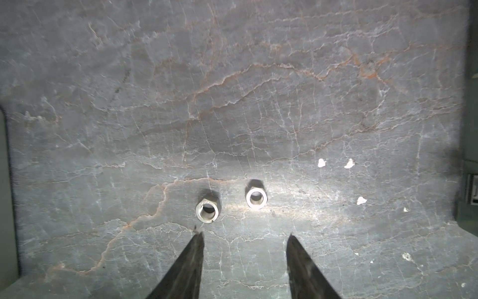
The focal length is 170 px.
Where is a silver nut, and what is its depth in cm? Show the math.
Position in the image: (208, 208)
Opposite edges: (202, 221), (214, 197)
Apparent size = sqrt((214 - 202)^2 + (221 - 197)^2) = 27 px
Real size ≈ 2.6 cm
Distance from the camera = focal length * real size / apparent size = 170 * 2.6 / 27 = 16.4 cm
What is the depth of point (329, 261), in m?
0.188
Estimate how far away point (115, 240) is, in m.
0.188
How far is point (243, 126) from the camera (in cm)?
16.7
